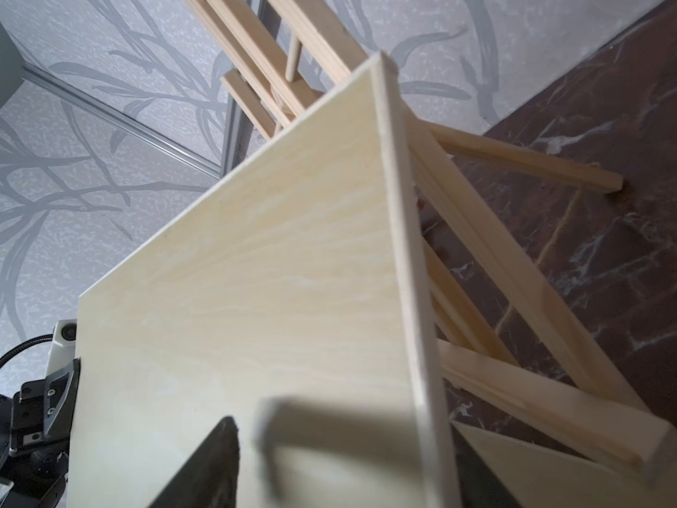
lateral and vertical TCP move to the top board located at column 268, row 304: left 0.021 meters, up 0.030 meters
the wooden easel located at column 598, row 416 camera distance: 0.129 meters
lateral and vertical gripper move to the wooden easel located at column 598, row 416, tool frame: right 0.110 meters, down 0.027 meters
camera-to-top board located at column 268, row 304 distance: 0.099 meters
